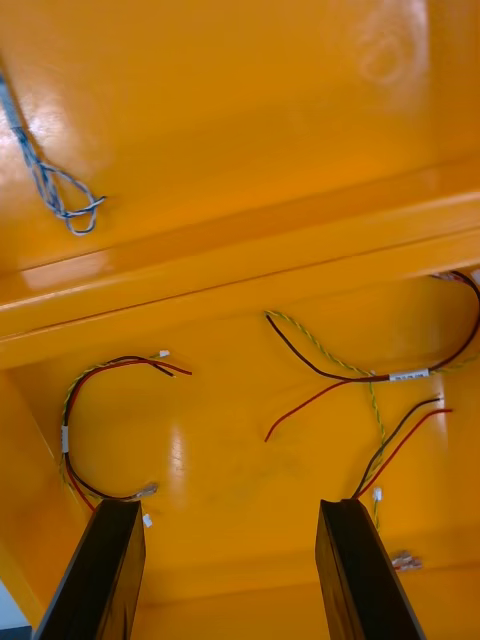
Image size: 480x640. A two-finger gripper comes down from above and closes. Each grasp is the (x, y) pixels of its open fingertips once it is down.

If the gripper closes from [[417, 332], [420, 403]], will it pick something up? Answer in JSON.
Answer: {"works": true}

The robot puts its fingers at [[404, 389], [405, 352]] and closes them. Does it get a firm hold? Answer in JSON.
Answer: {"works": true}

